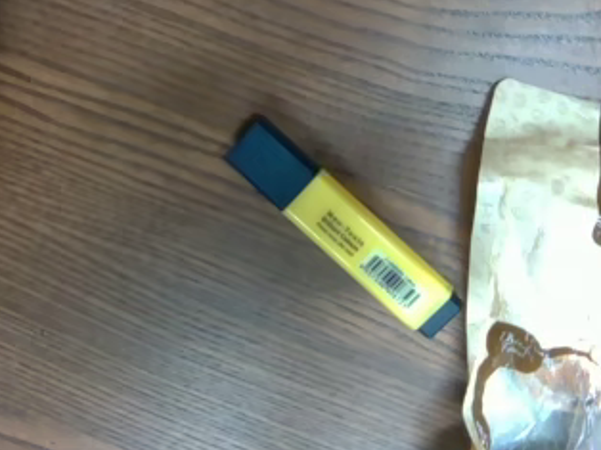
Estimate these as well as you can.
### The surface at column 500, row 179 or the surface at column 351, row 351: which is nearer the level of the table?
surface at column 351, row 351

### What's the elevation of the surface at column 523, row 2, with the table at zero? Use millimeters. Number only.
0

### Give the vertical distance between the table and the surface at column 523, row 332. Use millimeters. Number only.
23

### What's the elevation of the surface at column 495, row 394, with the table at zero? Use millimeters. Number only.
17

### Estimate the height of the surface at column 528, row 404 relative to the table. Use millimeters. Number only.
19

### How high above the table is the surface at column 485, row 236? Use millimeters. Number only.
20

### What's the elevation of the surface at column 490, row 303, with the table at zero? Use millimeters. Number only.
19

